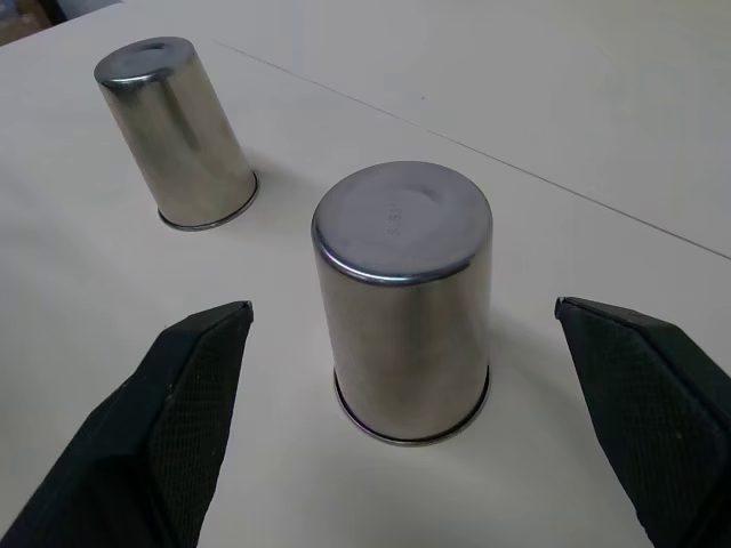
The spot at (192, 49) lies at roughly 209 mm from the camera.
Comparing the spot at (402, 202) and the spot at (66, 464), the smaller distance from the camera belongs to the spot at (66, 464).
The picture puts the spot at (299, 101) at a depth of 330 mm.
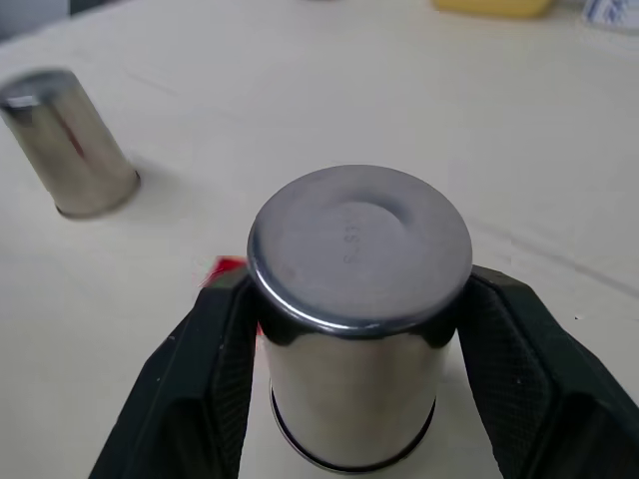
The spot at (236, 315) lies at roughly 72 mm from the camera.
The picture puts the spot at (389, 413) at a depth of 88 mm.
